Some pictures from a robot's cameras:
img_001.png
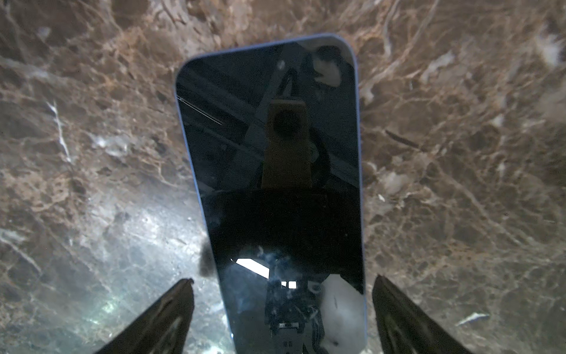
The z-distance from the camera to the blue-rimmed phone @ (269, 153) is 3.6 inches.
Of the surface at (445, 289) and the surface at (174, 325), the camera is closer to the surface at (174, 325).
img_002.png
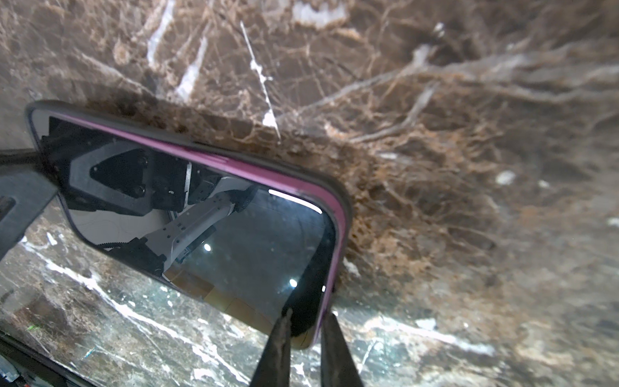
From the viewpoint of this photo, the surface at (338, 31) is 2.6 inches away.
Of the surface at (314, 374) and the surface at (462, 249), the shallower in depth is the surface at (462, 249).
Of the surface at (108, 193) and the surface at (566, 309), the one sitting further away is the surface at (108, 193).
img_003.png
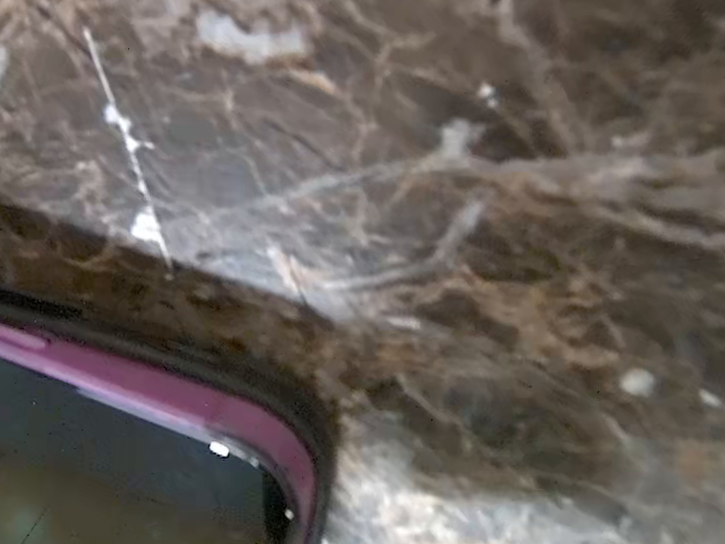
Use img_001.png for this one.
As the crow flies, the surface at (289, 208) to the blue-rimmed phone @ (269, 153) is 1.0 inches.
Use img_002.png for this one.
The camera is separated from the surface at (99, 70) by 3.8 inches.
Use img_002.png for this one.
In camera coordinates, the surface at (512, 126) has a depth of 2.5 inches.
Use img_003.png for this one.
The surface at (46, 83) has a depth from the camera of 3.9 inches.
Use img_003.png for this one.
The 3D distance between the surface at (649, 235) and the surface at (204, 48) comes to 2.5 inches.
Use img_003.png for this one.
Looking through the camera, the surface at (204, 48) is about 3.7 inches away.
